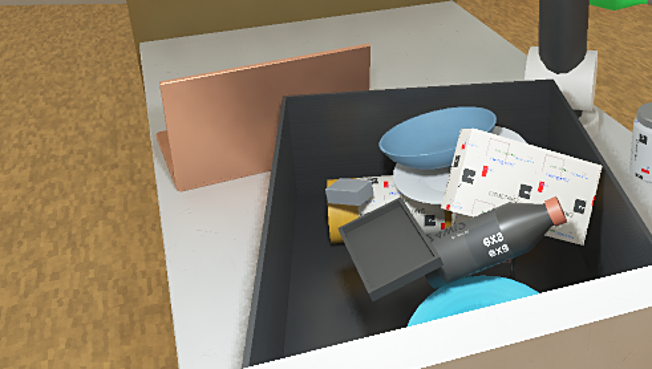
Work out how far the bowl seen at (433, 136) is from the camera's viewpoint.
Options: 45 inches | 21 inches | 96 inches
45 inches

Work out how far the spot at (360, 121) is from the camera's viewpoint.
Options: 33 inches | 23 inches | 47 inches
47 inches

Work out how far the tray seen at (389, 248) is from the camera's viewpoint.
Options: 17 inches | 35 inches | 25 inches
35 inches

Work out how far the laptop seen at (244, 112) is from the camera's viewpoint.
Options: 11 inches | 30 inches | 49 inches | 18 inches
49 inches

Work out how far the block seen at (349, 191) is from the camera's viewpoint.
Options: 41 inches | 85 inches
41 inches

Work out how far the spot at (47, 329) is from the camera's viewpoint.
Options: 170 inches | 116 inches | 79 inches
79 inches

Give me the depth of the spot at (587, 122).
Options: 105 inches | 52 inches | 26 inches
52 inches

